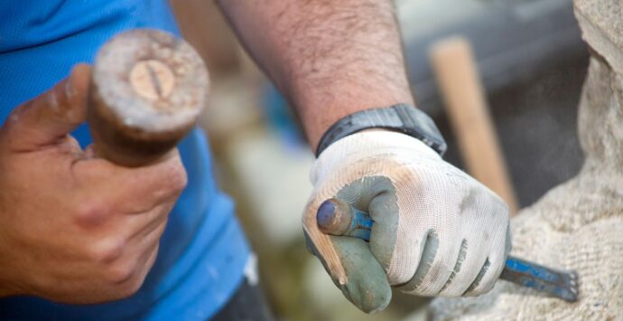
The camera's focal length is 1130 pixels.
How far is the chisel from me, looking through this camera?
60.2 cm.
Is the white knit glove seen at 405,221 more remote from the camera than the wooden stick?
Nope.
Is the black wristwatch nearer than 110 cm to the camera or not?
Yep.
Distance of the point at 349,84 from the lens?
65.7 cm.
